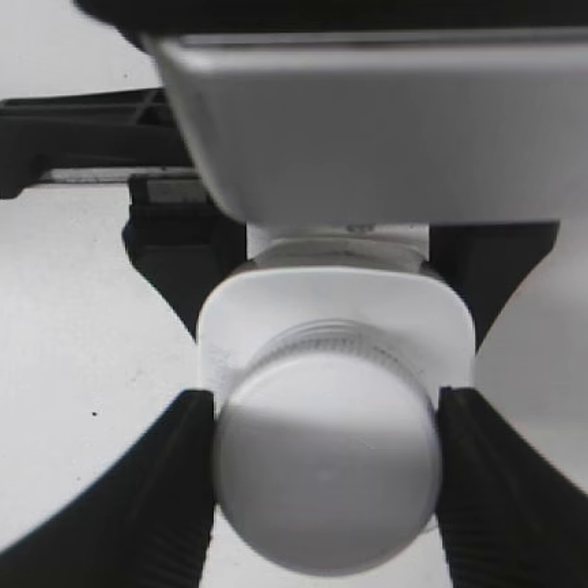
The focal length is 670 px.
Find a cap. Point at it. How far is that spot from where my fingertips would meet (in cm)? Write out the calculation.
Where the fingertips would meet: at (329, 442), depth ≈ 12.1 cm
Cap: at (327, 478), depth ≈ 10.3 cm
Ahead = object depth - fingertip depth = 10.3 - 12.1 = -1.8 cm
Right of the fingertips ≈ 0.0 cm
Down from the fingertips ≈ 0.2 cm
Total distance = sqrt(ahead^2 + right^2 + down^2) = sqrt((-1.8)^2 + 0.0^2 + 0.2^2) = 1.8 cm
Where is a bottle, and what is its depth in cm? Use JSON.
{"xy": [332, 306], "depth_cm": 12.7}
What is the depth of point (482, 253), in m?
0.144
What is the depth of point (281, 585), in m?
0.241
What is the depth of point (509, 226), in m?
0.141
